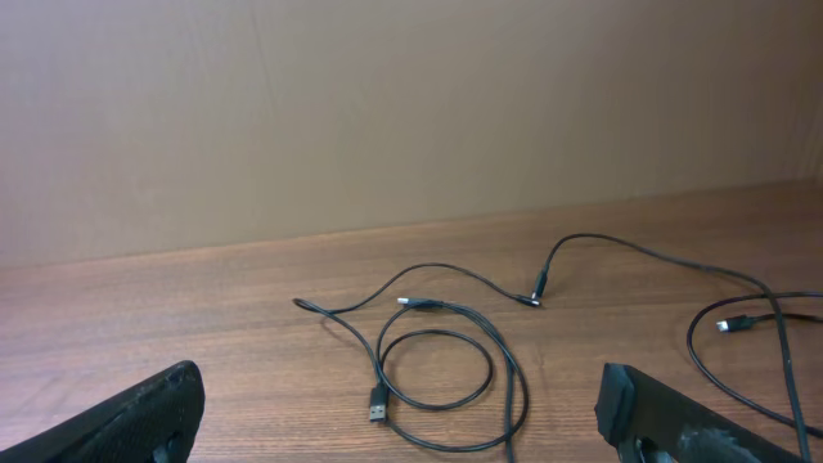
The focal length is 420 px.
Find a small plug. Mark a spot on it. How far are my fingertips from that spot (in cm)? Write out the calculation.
Where the fingertips would meet: pixel (406, 383), depth ≈ 9.5 cm
Small plug: pixel (378, 403), depth ≈ 31.9 cm
Forward = object depth - fingertip depth = 31.9 - 9.5 = 22.4 cm
Right of the fingertips ≈ -2.2 cm
Down from the fingertips ≈ 9.8 cm
Straight-line distance = √(forward² + right² + down²) = √(22.4² + (-2.2)² + 9.8²) = 24.5 cm
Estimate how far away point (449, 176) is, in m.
0.608
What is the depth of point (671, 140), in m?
0.568
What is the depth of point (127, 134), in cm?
60.2
